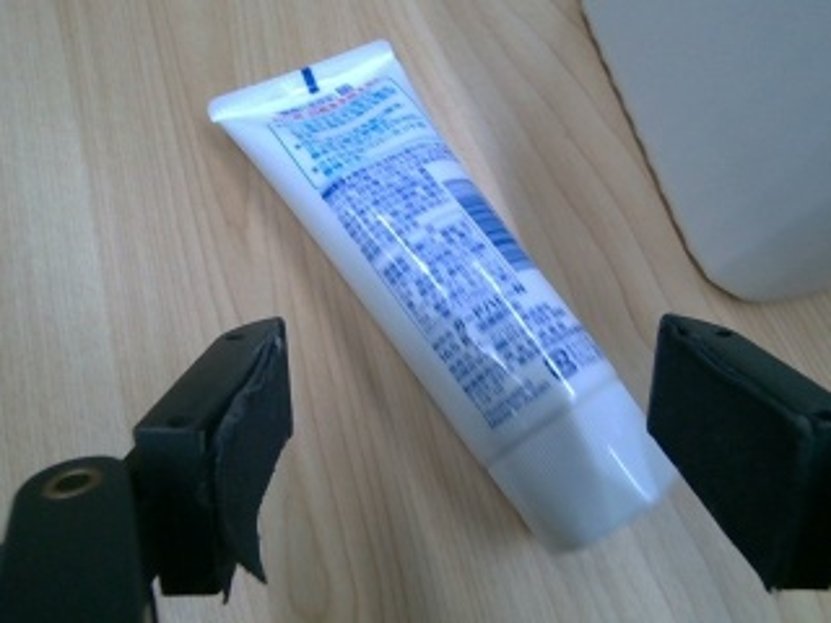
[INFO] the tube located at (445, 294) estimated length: 15.8 centimeters
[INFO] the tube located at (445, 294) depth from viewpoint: 13.5 centimeters
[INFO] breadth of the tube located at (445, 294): 4.0 centimeters
